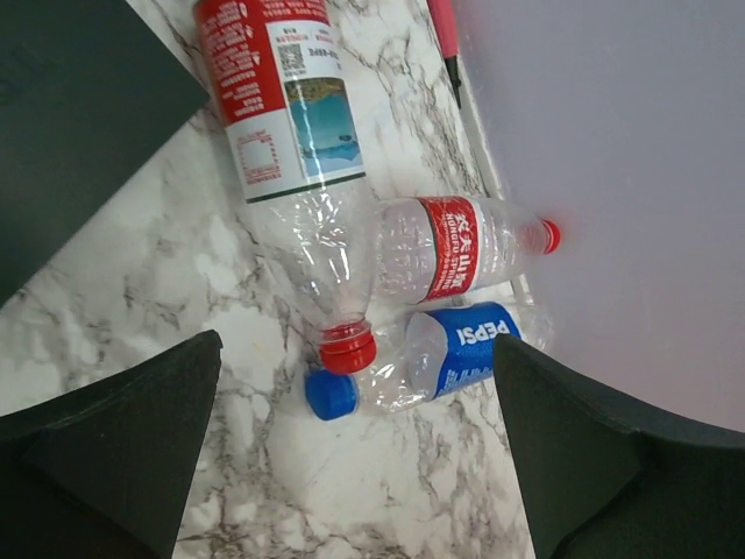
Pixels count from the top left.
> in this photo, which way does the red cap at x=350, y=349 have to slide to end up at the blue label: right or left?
right
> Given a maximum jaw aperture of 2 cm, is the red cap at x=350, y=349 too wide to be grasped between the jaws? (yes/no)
yes
